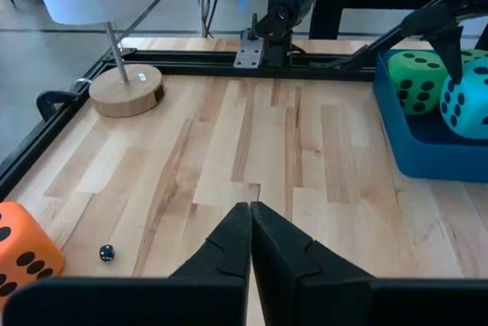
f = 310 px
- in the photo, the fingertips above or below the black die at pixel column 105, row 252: above
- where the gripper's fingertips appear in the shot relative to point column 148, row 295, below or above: above
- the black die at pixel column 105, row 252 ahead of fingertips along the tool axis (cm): 19.6
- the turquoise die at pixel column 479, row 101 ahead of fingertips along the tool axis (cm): 27.5
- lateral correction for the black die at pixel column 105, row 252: left
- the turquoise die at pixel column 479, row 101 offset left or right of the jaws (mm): right: 304
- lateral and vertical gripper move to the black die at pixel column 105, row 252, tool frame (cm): left: 14.6 / down: 16.5
